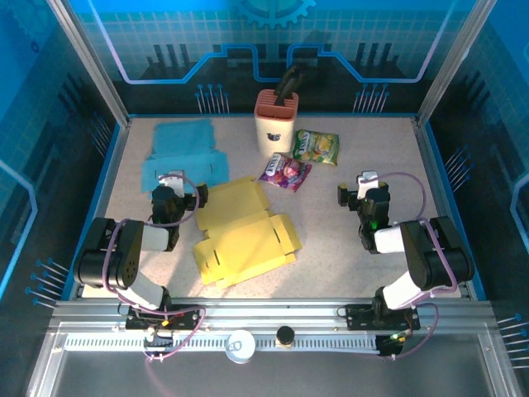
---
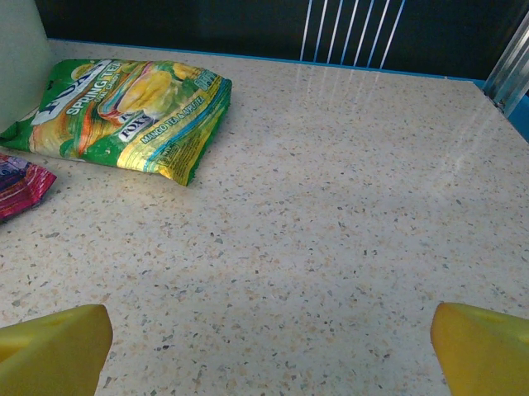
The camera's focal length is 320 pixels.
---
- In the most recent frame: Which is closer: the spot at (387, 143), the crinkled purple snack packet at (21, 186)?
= crinkled purple snack packet at (21, 186)
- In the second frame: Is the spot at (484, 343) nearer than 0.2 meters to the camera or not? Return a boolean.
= True
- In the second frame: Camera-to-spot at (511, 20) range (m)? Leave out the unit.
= 0.394
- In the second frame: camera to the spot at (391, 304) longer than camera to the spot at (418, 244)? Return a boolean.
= False
